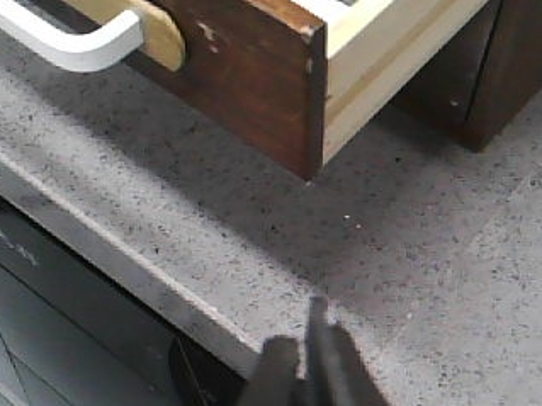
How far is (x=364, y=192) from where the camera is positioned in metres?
0.45

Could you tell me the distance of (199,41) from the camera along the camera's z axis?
0.30 m

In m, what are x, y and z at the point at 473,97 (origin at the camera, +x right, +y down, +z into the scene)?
(0.107, -0.056, 0.439)

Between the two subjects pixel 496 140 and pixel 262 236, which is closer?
pixel 262 236

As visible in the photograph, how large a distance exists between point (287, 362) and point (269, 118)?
0.21m

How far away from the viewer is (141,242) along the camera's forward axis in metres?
0.42

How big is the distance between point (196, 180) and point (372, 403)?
36.0 cm

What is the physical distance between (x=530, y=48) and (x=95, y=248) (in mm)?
251

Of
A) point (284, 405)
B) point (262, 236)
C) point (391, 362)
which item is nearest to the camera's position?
point (284, 405)

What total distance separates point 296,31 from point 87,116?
0.802 ft

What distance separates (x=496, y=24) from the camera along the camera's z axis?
400 mm

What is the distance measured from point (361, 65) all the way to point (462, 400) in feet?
0.55

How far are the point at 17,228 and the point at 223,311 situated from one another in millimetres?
220

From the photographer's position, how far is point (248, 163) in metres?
0.46

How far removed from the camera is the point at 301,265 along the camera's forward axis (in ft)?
1.37

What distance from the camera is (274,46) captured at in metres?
0.27

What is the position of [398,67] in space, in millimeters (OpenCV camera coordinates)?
(51, -54, 330)

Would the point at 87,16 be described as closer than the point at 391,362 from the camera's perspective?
Yes

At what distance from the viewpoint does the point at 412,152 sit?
1.521 ft

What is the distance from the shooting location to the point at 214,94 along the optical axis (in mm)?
317

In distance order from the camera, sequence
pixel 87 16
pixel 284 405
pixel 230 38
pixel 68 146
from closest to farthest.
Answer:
pixel 284 405
pixel 230 38
pixel 87 16
pixel 68 146

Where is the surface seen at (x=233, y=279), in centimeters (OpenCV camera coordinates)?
(-1.8, 3.7, 41.2)

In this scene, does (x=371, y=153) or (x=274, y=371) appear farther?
(x=371, y=153)
